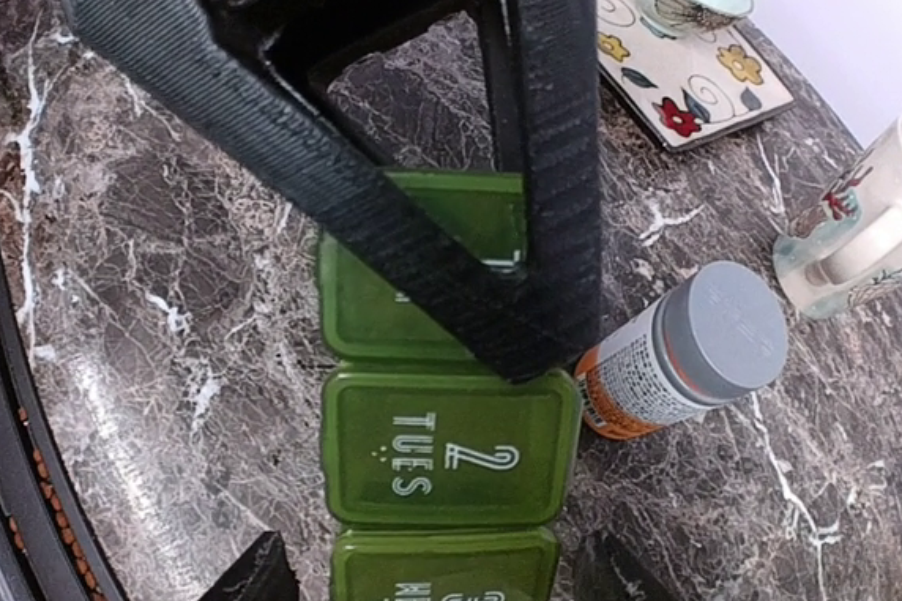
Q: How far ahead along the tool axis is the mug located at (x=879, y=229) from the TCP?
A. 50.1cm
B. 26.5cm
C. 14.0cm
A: C. 14.0cm
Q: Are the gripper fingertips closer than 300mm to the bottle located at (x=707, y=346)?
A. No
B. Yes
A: B. Yes
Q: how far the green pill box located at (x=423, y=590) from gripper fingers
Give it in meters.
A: 0.011m
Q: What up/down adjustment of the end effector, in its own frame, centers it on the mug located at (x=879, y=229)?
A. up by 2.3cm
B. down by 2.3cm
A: A. up by 2.3cm
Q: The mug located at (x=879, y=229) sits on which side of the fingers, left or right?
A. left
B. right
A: B. right
